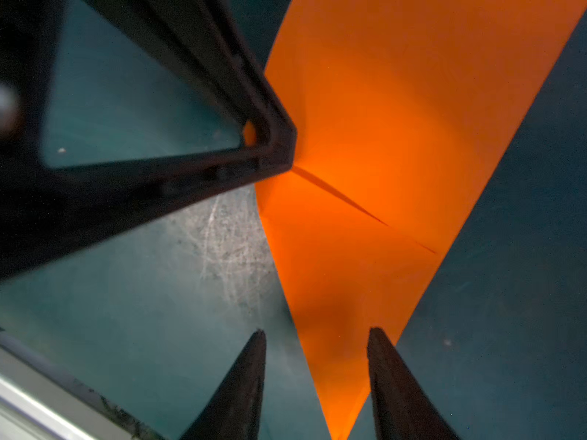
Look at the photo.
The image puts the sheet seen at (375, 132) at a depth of 99 millimetres.
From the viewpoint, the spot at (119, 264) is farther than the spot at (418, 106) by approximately 35 millimetres.
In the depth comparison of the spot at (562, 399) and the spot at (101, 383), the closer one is the spot at (562, 399).
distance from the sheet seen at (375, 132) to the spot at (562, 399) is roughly 149 millimetres
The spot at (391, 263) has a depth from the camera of 111 millimetres.
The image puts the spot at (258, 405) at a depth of 91 millimetres.
